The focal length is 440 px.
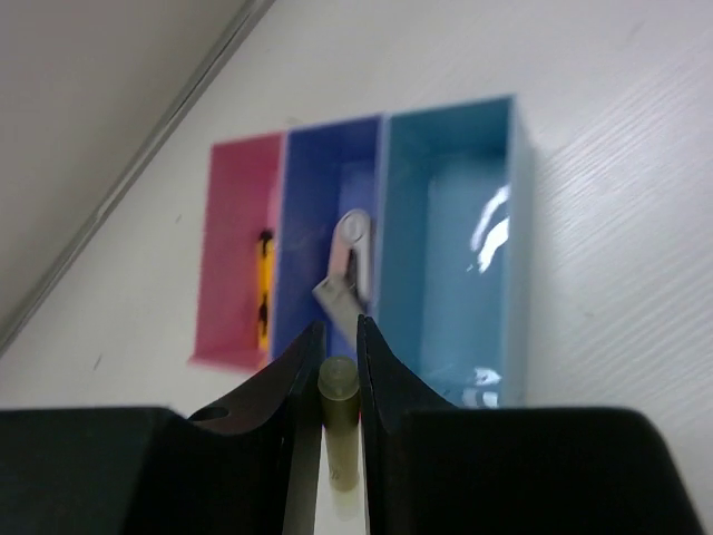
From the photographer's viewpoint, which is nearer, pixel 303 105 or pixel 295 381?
pixel 295 381

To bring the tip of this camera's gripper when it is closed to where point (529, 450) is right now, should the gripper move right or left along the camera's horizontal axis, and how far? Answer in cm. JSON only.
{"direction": "right", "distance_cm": 1.8}

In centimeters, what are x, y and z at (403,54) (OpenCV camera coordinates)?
(3.5, -16.8, 33.9)

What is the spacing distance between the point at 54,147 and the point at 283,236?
0.339 metres

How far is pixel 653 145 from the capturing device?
0.819ft

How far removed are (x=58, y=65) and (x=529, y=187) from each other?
426mm

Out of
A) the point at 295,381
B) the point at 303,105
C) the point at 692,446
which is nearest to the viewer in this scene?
the point at 295,381

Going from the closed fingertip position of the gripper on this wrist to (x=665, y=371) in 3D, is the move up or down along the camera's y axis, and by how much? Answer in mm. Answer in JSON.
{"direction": "down", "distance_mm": 36}

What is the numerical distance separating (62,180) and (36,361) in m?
0.254

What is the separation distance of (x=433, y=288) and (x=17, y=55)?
40.5 cm

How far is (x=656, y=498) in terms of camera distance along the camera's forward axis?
0.097ft

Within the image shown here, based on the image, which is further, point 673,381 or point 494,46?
point 494,46

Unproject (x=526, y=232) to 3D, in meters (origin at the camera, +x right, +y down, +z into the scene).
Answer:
(0.098, -0.022, 0.256)

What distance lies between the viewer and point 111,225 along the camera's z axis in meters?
0.518

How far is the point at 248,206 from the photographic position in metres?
0.360

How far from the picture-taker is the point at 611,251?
25.5 centimetres

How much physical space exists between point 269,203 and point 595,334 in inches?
10.49

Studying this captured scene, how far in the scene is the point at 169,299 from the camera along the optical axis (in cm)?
44.9

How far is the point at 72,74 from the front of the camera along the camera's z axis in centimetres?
41.3

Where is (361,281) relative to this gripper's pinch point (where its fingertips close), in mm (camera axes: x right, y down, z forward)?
(7, -12, 152)

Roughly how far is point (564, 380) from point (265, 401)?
0.232 m

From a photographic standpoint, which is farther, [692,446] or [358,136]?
[358,136]

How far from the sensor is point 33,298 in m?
0.605

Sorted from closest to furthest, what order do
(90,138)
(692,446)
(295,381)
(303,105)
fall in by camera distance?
(295,381) < (692,446) < (303,105) < (90,138)

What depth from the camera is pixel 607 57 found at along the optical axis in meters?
0.266

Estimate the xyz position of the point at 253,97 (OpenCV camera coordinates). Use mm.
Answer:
(-100, -165, 417)

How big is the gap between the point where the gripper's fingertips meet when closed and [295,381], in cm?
5.8
